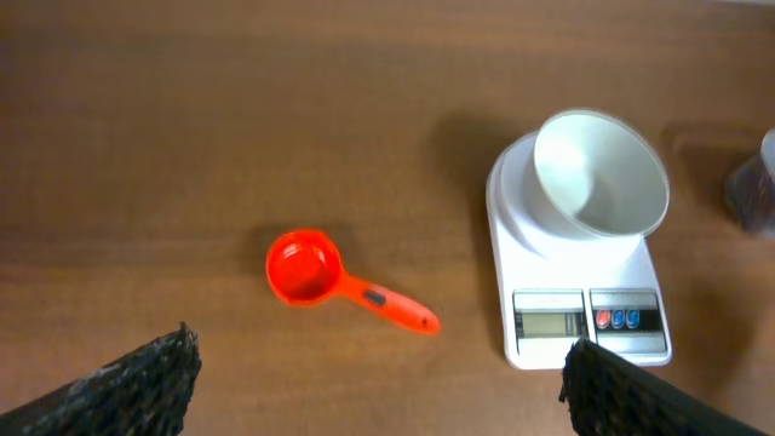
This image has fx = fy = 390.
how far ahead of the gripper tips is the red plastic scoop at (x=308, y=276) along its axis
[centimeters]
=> 20.1 centimeters
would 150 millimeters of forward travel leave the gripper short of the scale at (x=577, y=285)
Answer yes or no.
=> Yes
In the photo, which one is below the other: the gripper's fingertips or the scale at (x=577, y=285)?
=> The gripper's fingertips
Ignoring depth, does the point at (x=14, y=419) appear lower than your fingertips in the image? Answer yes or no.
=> Yes
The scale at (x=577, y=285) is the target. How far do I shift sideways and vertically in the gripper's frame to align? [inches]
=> Right by 6.6 inches and down by 5.3 inches
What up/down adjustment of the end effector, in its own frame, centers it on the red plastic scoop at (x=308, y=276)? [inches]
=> Down by 4.5 inches
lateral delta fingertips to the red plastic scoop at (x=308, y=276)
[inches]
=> Left by 2.6 inches
